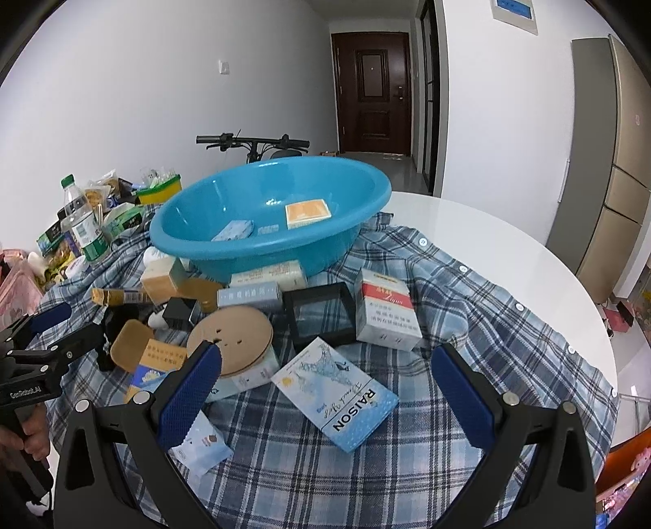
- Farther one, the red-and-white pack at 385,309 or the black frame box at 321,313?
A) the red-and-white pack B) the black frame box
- B
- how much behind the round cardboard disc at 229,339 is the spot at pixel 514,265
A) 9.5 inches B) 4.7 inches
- B
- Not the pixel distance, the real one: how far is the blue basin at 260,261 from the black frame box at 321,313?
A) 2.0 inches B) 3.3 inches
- B
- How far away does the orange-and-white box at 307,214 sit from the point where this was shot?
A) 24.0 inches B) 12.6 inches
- B
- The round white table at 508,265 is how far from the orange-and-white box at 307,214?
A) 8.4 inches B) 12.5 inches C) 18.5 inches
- B
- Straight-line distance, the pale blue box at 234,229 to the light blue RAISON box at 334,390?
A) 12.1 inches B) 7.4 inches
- A
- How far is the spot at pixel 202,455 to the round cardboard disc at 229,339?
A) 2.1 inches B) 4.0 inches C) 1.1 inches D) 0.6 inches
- B
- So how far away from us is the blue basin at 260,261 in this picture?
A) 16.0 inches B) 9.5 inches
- B
